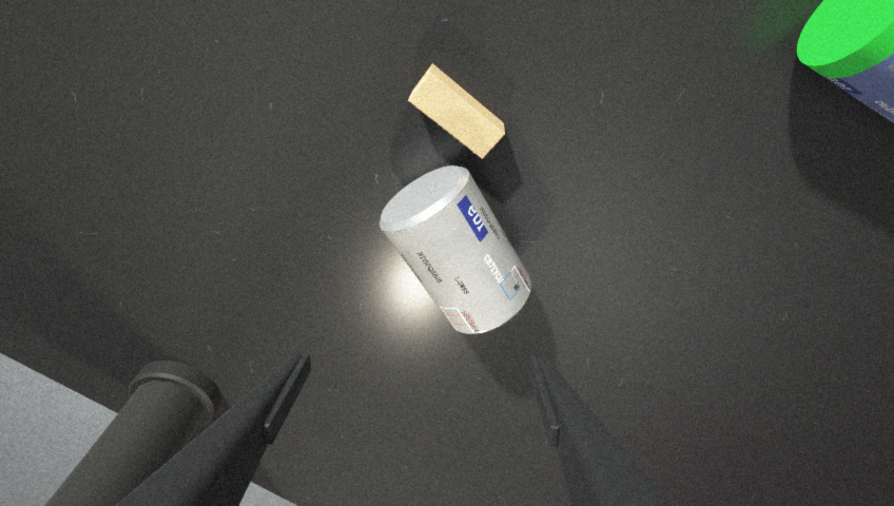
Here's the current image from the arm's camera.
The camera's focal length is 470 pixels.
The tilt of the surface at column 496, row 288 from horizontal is 32 deg.
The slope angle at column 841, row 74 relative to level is 64 deg.
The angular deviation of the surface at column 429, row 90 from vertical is 90 deg.
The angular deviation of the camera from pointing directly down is 33 deg.
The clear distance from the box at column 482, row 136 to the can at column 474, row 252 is 1.2 centimetres.
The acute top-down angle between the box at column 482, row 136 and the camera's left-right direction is 38 deg.
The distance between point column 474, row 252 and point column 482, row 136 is 7.9 centimetres.
